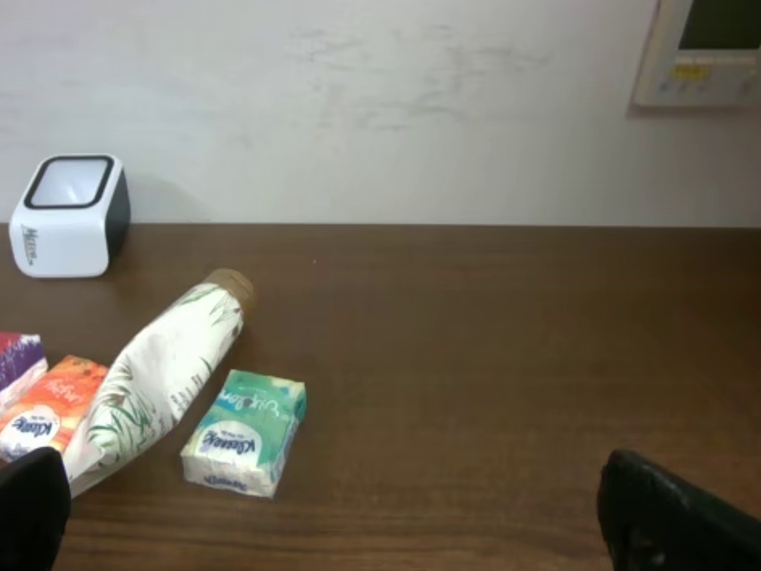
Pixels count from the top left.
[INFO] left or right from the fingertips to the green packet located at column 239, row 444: left
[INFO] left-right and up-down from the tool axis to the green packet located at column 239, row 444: left 0.048 m, then down 0.127 m
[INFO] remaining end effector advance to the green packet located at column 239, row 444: 0.153 m
